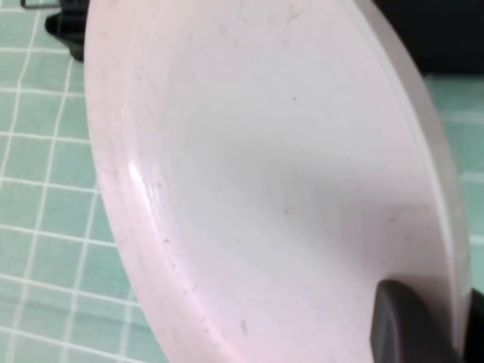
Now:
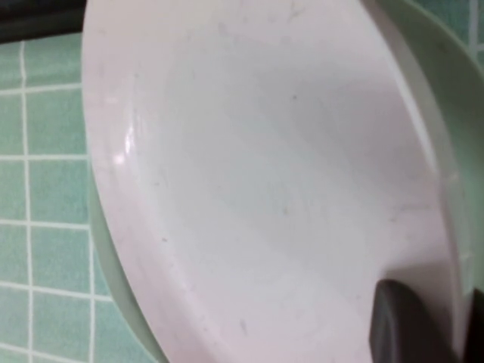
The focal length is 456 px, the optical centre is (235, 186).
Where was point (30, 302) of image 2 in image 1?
[81, 253]
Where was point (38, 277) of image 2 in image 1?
[93, 233]
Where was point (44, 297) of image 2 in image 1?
[95, 249]
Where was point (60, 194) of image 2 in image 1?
hidden
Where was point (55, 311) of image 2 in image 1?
[102, 261]
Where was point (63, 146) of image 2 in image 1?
hidden
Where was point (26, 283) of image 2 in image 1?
[82, 237]
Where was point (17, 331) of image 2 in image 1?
[62, 276]
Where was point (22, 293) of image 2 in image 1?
[75, 245]
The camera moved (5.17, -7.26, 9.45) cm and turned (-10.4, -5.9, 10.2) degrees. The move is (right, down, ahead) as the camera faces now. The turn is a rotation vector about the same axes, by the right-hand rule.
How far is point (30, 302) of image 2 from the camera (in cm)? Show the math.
In image 1: (81, 253)
Lens distortion: small
Without the rotation = (81, 253) rotated by (10.4, 5.9, -10.2) degrees = (140, 190)
Parallax in y = 190 - 302 = -112 px
Pixels from centre = 190 - 186 = 4 px
Depth = (focal length * move down - pixels from centre * move ahead) / parallax = (456 * (-7.26) - 4 * 9.45) / (-112) = (-3310.56 - 37.8) / (-112) = -3348.36 / (-112) = 29.9 cm
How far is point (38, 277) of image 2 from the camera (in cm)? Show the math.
In image 1: (93, 233)
Lens distortion: small
Without the rotation = (93, 233) rotated by (10.4, 5.9, -10.2) degrees = (147, 170)
Parallax in x = 147 - 38 = 109 px
Pixels from centre = 147 - 235 = -88 px
Depth = (focal length * move right - pixels from centre * move ahead) / parallax = (456 * 5.17 - (-88) * 9.45) / 109 = (2357.52 - (-831.6)) / 109 = 3189.12 / 109 = 29.3 cm
